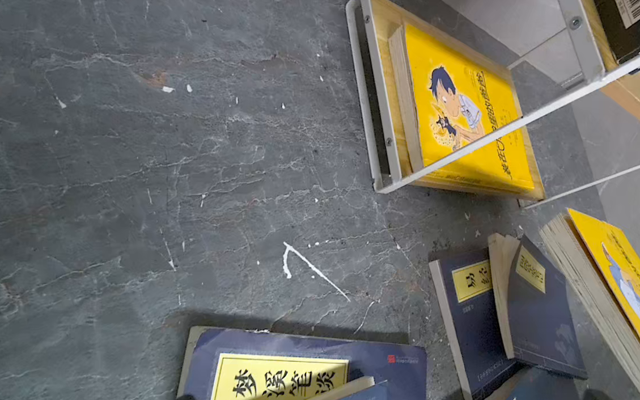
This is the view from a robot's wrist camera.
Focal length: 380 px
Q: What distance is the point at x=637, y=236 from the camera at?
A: Roughly 700 millimetres from the viewpoint.
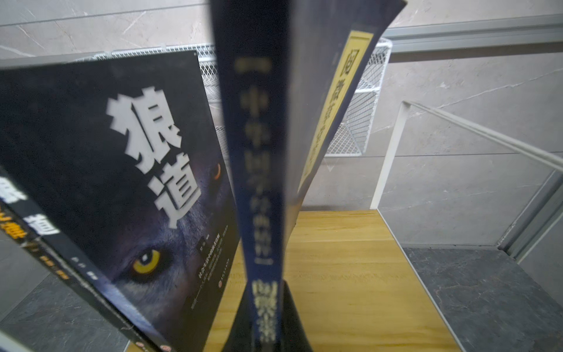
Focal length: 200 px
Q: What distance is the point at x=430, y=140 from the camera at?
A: Roughly 384 millimetres from the viewpoint.
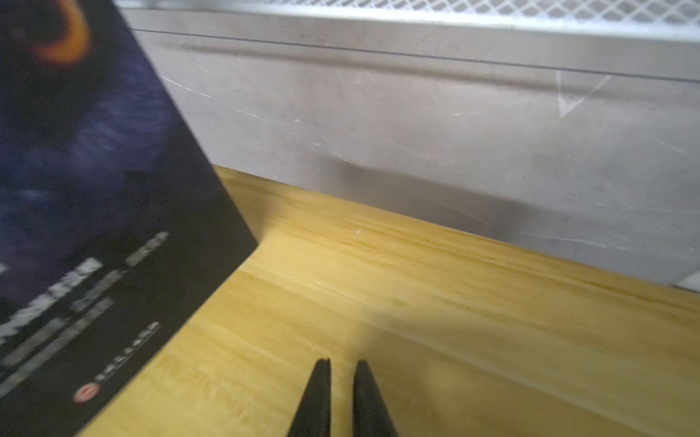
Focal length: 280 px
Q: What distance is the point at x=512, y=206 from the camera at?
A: Roughly 295 millimetres from the viewpoint.
